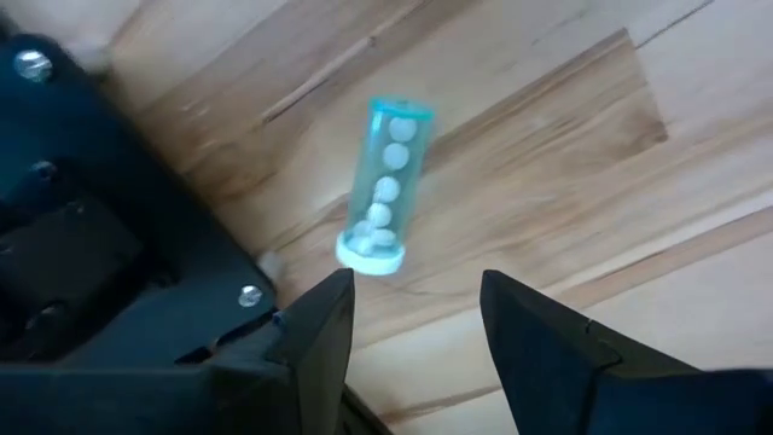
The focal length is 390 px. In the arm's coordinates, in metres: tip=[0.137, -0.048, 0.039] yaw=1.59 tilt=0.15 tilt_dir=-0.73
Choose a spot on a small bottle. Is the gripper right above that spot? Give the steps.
Small bottle: at (368, 245)
Spot straight below the gripper: (428, 203)
Error right in the image ≈ -0.022 m
Error up in the image ≈ -0.013 m
Image right, in the arm's axes = (cos(yaw), sin(yaw)) = (cos(1.59), sin(1.59)) = (-0.019, 1.000)
Image up, in the arm's axes = (-sin(yaw), cos(yaw)) = (-1.000, -0.019)
Move = error right * image right + error up * image up = -0.022 * (-0.019, 1.000) + (-0.013) * (-1.000, -0.019) = (0.013, -0.022) m
New position = tip + move = (0.137, -0.048) + (0.013, -0.022) = (0.150, -0.070) m
Length of the move = sqrt(0.013^2 + (-0.022)^2) = 0.026 m
Lined up (within 0.02 m)? 0.026 >= 0.02, so no
